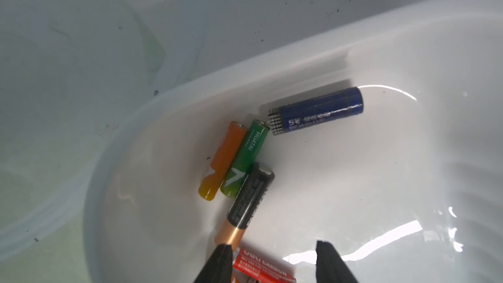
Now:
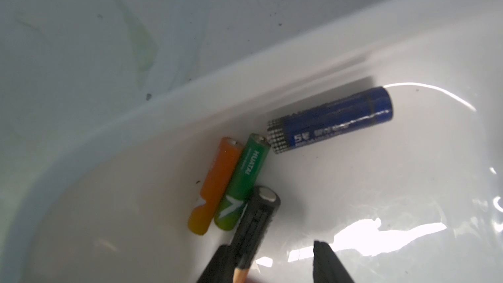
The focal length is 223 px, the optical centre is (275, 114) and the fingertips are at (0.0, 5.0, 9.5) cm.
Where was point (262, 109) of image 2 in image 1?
[263, 101]
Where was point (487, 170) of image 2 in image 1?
[435, 156]
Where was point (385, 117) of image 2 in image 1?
[358, 110]
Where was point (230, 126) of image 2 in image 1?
[236, 113]
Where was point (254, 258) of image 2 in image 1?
[250, 220]
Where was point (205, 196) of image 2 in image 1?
[215, 167]
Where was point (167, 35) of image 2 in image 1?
[174, 45]
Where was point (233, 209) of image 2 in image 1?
[237, 179]
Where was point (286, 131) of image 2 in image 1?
[282, 117]
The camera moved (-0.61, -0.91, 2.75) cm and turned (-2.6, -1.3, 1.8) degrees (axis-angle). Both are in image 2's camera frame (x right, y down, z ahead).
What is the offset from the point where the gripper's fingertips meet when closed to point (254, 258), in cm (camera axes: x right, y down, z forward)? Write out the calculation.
Match in image 1: (250, 220)
Lens distortion: small
Corrected for the turn = (250, 220) rotated by (2.6, 1.3, -1.8) degrees = (259, 208)
Shift in y = 208 - 258 = -50 px
Pixels from centre = 208 - 114 = 94 px
Depth = (focal length · move down - pixels from centre · move ahead) / shift = (223 · (-0.91) - 94 · 2.75) / (-50) = (-202.93 - 258.5) / (-50) = -461.43 / (-50) = 9.2 cm
Right of the camera ≈ -0.9 cm
Down from the camera ≈ 5.5 cm
From the fingertips = (right, down, depth) - fingertips = (-0.9, 5.5, 9.2) - (0.0, 5.0, 9.5) = (-0.9, 0.5, -0.3) cm
Between the fingers? yes
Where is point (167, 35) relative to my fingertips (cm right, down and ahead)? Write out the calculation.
Match in image 1: (174, 45)
Lens distortion: small, but non-square pixels can throw off triangulation
Estimated depth ≈ 9.8 cm
Right of the camera ≈ -4.8 cm
Down from the camera ≈ -3.3 cm
From the fingertips = (right, down, depth) - fingertips = (-4.8, -3.3, 9.8) - (0.0, 5.0, 9.5) = (-4.8, -8.3, 0.3) cm
Between the fingers? no
